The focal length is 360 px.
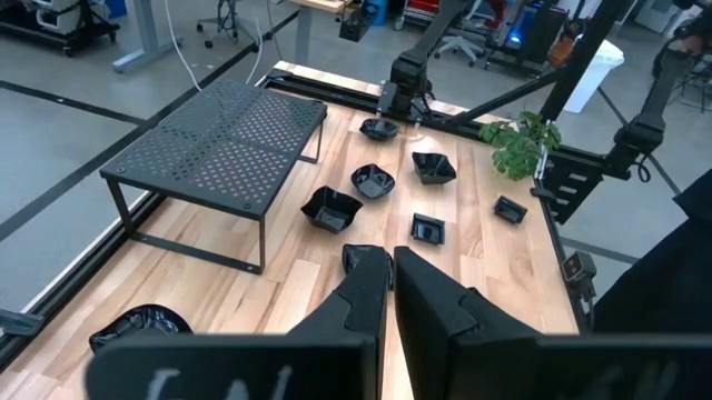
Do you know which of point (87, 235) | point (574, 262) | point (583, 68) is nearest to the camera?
point (574, 262)

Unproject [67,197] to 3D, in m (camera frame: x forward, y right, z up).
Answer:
(1.614, -1.322, 0.027)

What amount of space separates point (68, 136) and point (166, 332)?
2055 millimetres

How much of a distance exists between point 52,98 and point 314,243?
2.422 meters

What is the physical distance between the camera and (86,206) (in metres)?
1.596

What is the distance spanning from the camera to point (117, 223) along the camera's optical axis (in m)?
0.528

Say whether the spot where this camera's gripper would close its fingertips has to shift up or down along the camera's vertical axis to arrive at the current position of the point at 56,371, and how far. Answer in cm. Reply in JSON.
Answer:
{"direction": "down", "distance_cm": 16.8}

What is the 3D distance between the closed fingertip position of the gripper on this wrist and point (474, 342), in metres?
0.055

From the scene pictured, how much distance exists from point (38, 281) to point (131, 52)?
79.07 inches

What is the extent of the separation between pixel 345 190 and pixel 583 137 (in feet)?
9.895

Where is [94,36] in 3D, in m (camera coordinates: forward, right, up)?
(2.570, -1.912, 1.208)

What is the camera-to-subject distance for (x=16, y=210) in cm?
152.1

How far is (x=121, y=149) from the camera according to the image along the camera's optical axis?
1910 millimetres

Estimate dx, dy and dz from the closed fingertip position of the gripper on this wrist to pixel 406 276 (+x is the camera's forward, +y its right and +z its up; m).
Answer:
(-0.023, 0.001, 0.002)

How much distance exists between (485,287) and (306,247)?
1.004 feet

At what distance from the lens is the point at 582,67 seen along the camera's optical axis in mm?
798

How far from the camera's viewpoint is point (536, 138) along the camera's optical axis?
0.826m

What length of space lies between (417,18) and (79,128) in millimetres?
3519

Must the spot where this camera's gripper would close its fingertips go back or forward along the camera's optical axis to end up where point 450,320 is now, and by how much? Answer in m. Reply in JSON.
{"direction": "back", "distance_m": 0.046}

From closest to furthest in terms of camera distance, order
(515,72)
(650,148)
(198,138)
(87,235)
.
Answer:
1. (198,138)
2. (650,148)
3. (87,235)
4. (515,72)

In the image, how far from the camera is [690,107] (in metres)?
4.236

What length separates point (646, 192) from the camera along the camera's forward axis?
2.664 m

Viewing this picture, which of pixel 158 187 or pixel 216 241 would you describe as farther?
pixel 216 241

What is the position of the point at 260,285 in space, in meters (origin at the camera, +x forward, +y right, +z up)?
(0.525, -0.143, -0.119)

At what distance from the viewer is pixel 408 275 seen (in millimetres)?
85

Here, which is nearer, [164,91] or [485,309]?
[485,309]

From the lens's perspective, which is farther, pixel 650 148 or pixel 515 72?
pixel 515 72
